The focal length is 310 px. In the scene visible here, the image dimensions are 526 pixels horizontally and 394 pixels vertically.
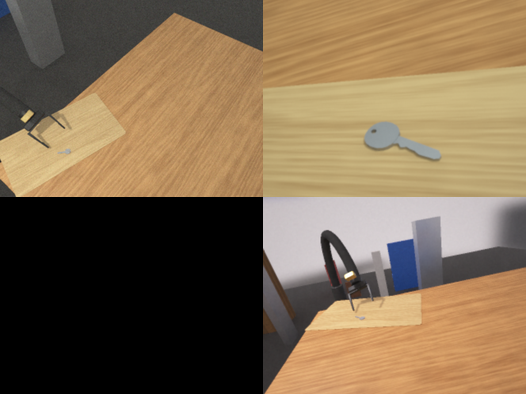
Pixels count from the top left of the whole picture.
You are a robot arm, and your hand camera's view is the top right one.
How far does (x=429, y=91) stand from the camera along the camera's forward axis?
0.238 m

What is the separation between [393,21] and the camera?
0.351m

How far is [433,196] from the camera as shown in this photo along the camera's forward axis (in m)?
0.169

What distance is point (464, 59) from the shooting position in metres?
0.264

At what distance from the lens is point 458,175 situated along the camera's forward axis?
176mm

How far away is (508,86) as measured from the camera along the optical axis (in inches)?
8.78

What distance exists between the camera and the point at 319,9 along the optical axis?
1.449 feet

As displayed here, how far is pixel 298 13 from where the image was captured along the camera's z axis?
1.492 ft

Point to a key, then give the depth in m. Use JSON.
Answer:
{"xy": [393, 137], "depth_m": 0.205}
